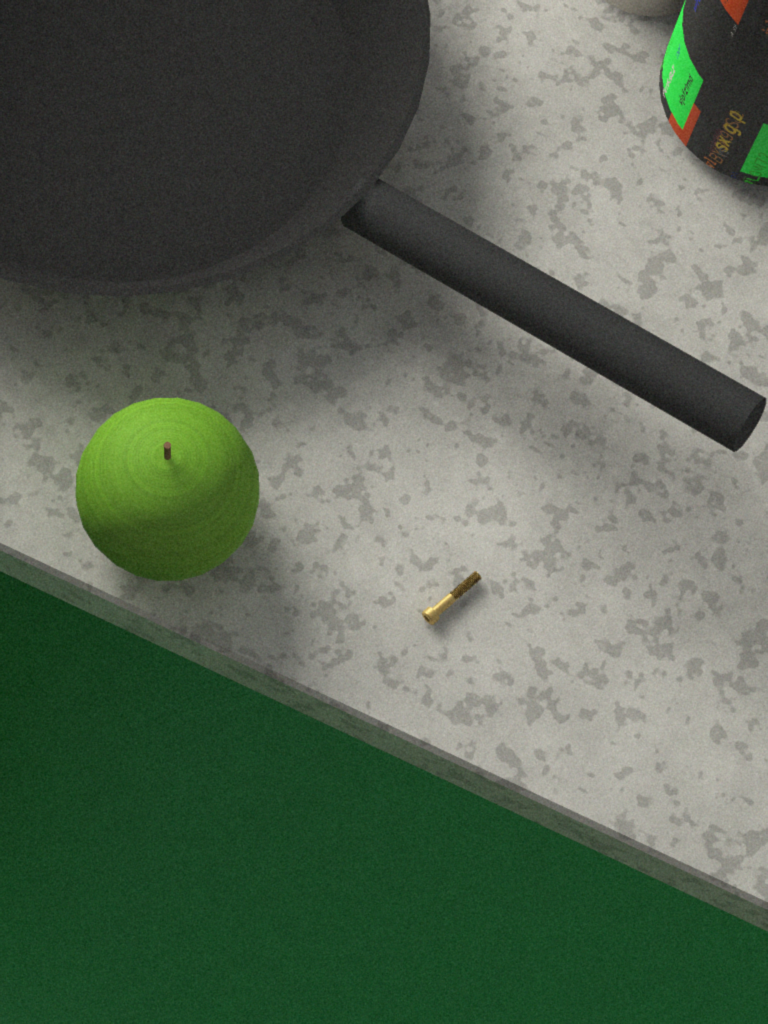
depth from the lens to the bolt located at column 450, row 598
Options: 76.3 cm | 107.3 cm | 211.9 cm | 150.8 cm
76.3 cm
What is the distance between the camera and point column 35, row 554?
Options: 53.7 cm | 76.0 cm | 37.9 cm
76.0 cm
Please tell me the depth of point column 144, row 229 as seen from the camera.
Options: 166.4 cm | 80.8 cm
80.8 cm
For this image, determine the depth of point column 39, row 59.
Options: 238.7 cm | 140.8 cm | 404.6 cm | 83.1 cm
83.1 cm
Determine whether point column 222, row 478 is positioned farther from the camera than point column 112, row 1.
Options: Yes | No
No
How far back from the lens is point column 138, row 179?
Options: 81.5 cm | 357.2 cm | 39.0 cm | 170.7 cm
81.5 cm
